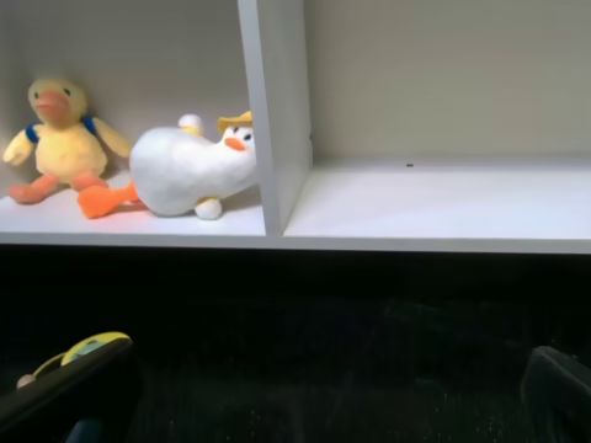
Distance from the jaw tips to the yellow plush duck along the approach axis in mm? Answer in a sentence. Moving straight along its axis, the tool tip reaches the level of the yellow plush duck after 304 millimeters.
Does the yellow plush duck appear on the left or right relative to the tool tip? Answer in a sentence. To bring the tool in line with the yellow plush duck, nudge it left.
